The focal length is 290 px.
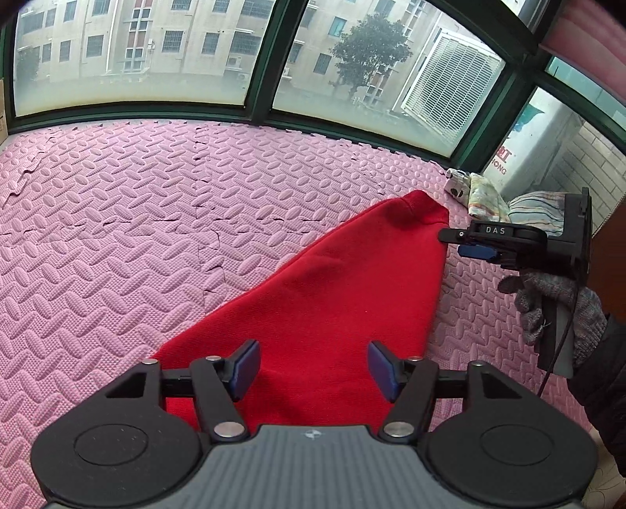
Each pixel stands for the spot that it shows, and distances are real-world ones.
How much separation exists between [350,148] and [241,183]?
0.304m

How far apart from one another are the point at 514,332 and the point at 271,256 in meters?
0.362

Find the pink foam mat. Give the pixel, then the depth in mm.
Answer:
[117, 219], 261 mm

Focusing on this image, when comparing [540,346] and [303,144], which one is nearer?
[540,346]

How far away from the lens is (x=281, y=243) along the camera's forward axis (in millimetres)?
316

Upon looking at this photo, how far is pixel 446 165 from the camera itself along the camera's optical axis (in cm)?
74.1

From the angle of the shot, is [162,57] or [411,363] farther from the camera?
[162,57]

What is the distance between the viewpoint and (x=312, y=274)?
24.3 cm

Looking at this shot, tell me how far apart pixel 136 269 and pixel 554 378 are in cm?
57.4

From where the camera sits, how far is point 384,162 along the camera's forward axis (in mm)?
577

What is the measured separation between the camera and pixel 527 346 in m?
0.342

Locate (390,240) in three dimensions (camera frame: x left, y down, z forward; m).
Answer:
(-0.087, -0.040, 0.325)

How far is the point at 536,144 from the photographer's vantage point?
2.375 feet

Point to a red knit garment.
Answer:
(333, 298)

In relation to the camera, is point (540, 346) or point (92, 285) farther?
point (540, 346)

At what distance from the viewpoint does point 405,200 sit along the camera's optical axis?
38.3 cm

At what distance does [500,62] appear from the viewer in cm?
51.4

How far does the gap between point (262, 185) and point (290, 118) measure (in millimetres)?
281

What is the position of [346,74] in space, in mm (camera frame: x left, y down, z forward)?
(-71, -441, 524)
